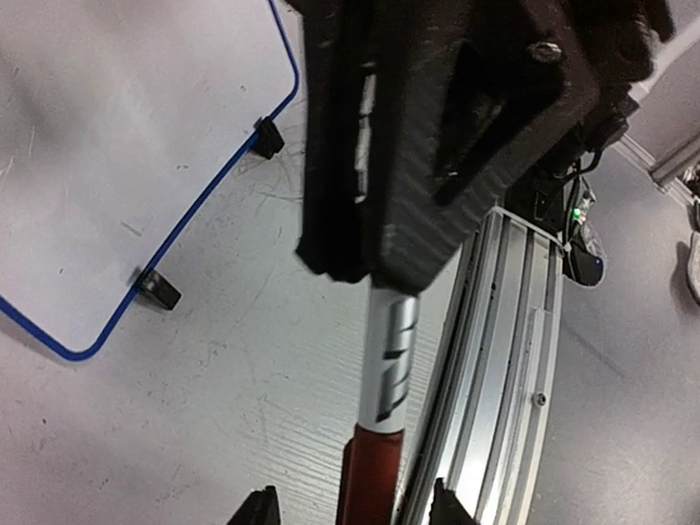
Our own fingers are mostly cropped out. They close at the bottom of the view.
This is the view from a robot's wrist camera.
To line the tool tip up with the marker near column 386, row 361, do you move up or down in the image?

Up.

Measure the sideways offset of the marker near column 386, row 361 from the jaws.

Right by 0.2 inches.

